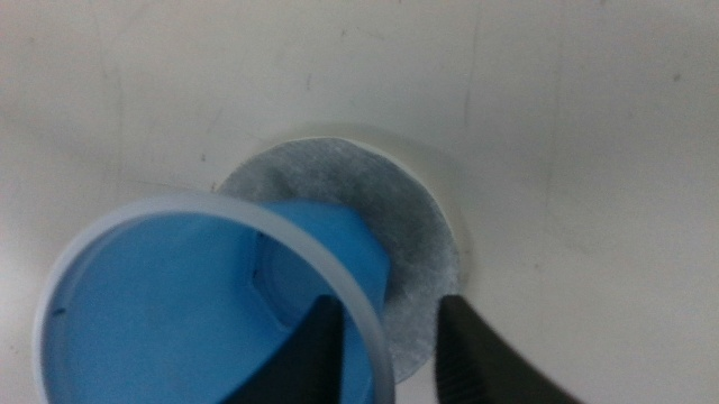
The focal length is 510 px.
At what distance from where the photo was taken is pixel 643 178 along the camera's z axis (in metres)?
0.139

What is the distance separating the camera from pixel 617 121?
0.139m

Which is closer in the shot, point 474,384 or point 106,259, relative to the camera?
point 474,384

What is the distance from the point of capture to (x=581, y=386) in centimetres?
14.9

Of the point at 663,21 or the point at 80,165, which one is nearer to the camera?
the point at 663,21

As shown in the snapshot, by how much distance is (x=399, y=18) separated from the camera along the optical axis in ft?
0.474

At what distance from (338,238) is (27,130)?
0.370 feet

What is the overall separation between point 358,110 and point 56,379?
4.70 inches

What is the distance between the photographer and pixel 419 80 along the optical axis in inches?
5.74

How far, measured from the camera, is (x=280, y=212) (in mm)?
147

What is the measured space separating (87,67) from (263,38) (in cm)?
5.9

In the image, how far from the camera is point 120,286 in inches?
5.80

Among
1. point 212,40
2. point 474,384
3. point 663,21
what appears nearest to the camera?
point 474,384

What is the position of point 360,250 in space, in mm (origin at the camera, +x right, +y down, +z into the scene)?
(2, 13, 144)

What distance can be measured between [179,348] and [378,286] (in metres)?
0.060

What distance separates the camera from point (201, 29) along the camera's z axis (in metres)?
0.155

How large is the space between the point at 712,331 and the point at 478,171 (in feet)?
0.258

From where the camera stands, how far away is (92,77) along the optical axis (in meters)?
0.163

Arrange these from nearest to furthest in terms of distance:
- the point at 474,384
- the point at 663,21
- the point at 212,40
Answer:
the point at 474,384
the point at 663,21
the point at 212,40

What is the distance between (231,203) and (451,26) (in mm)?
81

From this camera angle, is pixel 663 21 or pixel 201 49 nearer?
pixel 663 21

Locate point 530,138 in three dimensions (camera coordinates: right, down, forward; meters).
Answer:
(0.050, -0.019, 0.143)

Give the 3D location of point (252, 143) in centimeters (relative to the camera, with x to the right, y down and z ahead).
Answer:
(-3.1, -1.9, 15.6)
